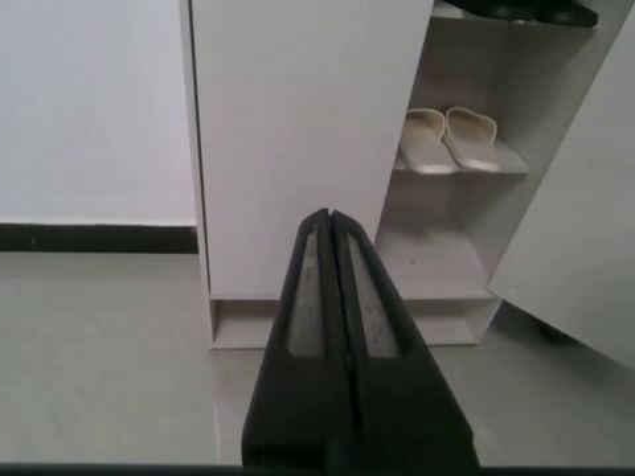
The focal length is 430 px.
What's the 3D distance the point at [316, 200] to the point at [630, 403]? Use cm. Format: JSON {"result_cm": 62.8}
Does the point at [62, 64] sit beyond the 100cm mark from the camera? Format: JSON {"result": false}
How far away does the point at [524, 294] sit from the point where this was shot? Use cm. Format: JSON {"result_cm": 64.8}
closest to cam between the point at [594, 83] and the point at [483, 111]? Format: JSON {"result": "point at [594, 83]"}
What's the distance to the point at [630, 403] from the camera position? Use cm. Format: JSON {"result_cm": 72.1}
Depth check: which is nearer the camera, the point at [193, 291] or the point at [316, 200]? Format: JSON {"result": "point at [316, 200]"}
